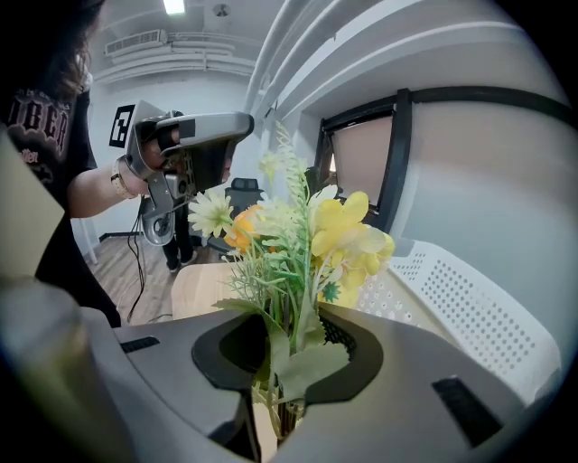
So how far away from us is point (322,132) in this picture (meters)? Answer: I'd estimate 1.291 meters.
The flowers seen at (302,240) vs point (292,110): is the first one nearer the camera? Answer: Yep
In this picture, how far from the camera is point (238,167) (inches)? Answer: That's 80.4 inches.
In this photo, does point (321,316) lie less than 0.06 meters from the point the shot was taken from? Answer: Nope
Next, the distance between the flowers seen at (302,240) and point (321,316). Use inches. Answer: Approximately 2.1 inches.
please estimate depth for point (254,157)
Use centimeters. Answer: 207.6 centimeters or so.
